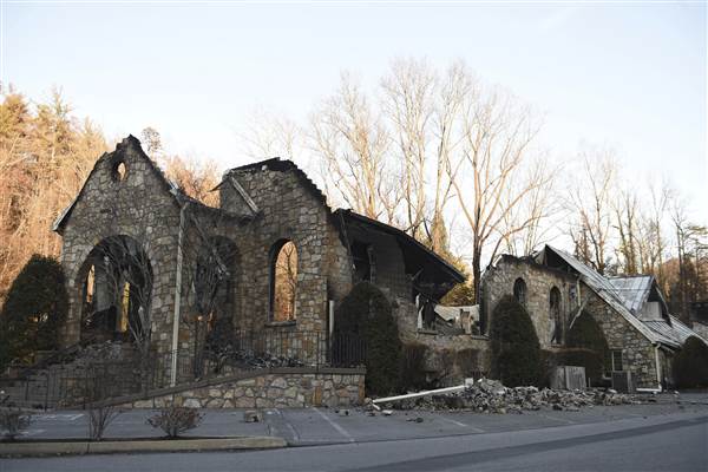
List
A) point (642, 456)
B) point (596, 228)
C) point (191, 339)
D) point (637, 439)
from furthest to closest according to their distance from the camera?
point (596, 228) → point (191, 339) → point (637, 439) → point (642, 456)

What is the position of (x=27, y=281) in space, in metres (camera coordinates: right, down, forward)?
(-9.14, 1.27, 19.08)

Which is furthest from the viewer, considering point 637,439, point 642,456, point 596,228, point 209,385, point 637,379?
point 596,228

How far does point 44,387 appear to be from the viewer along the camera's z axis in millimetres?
16797

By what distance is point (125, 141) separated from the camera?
1919 centimetres

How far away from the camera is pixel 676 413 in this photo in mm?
16188

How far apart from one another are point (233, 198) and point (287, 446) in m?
12.8

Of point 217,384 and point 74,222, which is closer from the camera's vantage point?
point 217,384

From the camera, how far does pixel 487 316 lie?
2417cm

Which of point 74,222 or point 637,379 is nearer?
point 74,222

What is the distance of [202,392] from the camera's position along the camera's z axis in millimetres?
14445

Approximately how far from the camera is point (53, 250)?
97.3ft

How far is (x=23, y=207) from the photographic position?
1210 inches

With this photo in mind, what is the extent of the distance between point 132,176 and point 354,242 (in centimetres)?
707

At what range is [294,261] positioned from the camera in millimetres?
35750

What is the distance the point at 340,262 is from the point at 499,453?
1102cm

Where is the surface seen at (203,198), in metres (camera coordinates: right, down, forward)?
(-6.66, -1.65, 30.17)

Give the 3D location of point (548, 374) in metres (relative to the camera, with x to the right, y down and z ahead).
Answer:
(6.76, 4.83, 23.72)

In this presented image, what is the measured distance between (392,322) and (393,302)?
6.06 ft

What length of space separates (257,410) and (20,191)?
75.8 ft

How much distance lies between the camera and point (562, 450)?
8875 mm

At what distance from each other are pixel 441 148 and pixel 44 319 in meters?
22.5

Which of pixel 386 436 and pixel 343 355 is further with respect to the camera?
pixel 343 355
